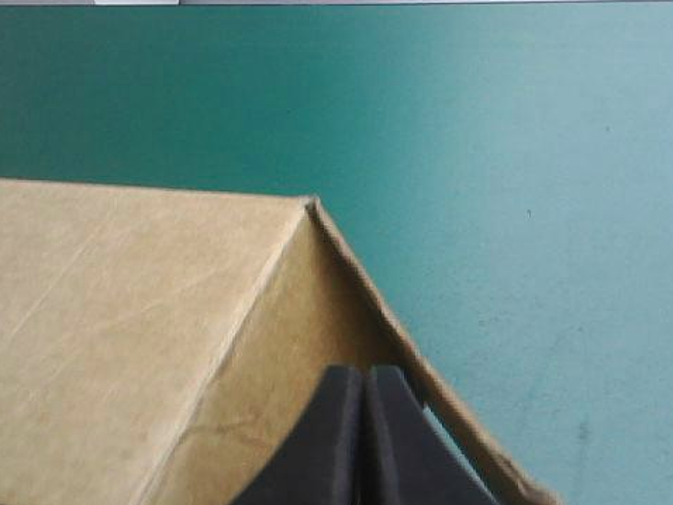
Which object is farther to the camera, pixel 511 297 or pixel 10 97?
pixel 10 97

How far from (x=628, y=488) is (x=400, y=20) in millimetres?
398

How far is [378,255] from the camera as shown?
45.1 centimetres

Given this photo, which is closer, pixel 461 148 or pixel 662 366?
pixel 662 366

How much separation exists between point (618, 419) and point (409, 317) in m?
0.13

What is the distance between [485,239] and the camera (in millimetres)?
441

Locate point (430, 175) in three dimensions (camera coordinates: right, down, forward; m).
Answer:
(0.065, -0.054, 0.479)

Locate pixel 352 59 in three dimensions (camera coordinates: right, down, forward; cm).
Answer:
(1.3, -15.7, 56.0)

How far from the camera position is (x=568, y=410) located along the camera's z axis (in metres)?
0.37

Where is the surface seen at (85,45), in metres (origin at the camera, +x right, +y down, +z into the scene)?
(-0.230, -0.190, 0.641)

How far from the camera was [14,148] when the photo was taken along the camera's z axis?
0.58 meters

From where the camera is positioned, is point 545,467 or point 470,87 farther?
point 470,87

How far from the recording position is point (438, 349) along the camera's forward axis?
0.41 meters

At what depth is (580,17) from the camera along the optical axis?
53.5 centimetres

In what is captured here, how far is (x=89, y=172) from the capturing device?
1.801ft

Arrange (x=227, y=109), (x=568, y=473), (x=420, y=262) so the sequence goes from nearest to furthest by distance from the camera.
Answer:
(x=568, y=473) < (x=420, y=262) < (x=227, y=109)

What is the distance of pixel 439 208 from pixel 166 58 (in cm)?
29.7

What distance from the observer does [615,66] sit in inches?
19.63

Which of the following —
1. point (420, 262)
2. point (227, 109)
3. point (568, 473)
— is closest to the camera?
point (568, 473)

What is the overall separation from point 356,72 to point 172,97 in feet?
0.51

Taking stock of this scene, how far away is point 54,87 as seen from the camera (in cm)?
61.5
